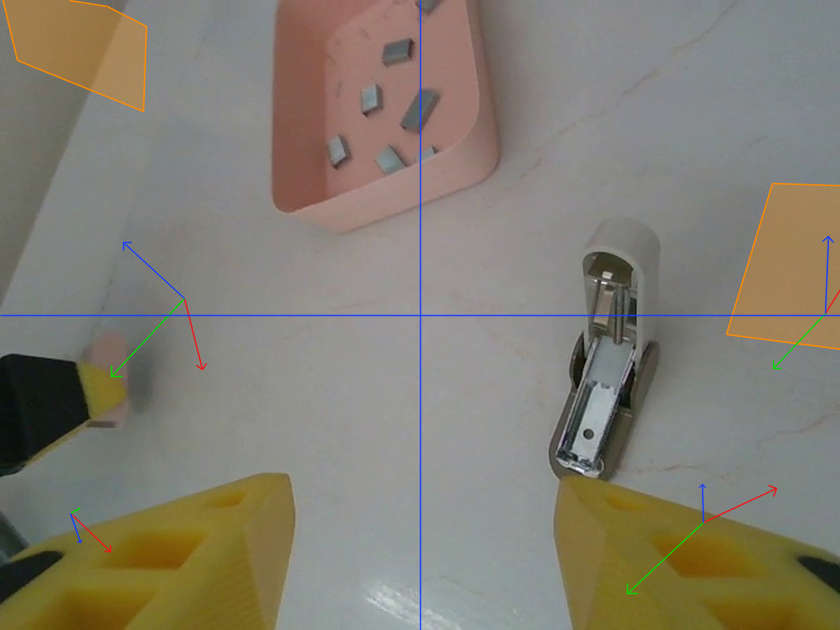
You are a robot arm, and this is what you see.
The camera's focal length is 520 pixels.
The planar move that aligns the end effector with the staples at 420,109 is zero centimetres to the left and four centimetres up.
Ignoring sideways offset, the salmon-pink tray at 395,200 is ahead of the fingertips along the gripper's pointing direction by twenty-one centimetres.
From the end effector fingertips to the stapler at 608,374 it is thirteen centimetres.
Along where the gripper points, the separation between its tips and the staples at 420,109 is twenty-six centimetres.
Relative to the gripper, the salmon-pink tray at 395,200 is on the left.
